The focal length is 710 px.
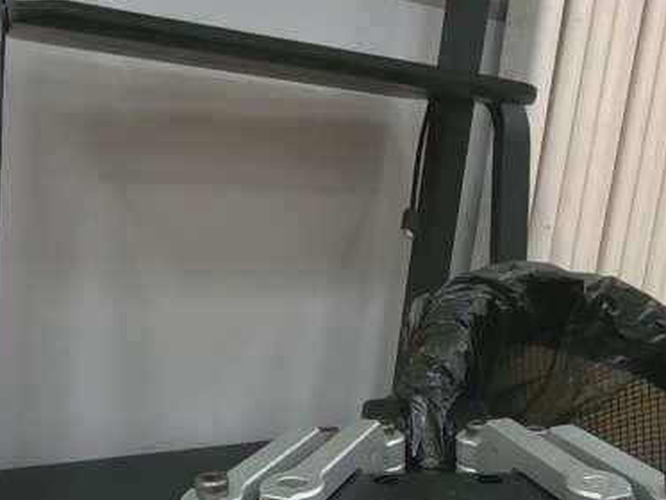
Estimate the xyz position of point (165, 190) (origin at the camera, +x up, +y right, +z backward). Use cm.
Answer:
(7.2, -20.2, -86.9)

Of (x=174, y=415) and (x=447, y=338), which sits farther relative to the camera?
(x=174, y=415)

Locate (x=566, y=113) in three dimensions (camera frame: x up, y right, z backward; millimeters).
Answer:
(176, 302, -886)

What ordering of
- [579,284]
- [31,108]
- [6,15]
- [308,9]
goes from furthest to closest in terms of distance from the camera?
1. [308,9]
2. [31,108]
3. [6,15]
4. [579,284]

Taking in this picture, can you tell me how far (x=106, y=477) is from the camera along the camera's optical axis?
2.726 feet

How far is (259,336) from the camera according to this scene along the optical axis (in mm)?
958

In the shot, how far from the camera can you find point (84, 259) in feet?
2.797

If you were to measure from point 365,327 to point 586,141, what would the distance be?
0.400m

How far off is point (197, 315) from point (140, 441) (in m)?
0.179

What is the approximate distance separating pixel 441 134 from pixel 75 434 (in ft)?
1.922

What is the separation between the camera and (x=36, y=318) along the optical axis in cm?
84.7

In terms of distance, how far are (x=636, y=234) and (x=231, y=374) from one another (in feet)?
1.966

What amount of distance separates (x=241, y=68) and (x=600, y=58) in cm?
48.1

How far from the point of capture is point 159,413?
927mm

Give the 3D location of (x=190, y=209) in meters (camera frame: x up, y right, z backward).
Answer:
(0.050, -0.175, -0.887)

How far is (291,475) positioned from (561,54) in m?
0.829

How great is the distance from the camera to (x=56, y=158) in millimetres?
817

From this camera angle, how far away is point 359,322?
1.013 meters

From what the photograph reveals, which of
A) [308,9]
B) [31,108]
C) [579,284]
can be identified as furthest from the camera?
[308,9]

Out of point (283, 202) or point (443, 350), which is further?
point (283, 202)

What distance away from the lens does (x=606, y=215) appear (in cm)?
96.0

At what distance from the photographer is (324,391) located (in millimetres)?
1014
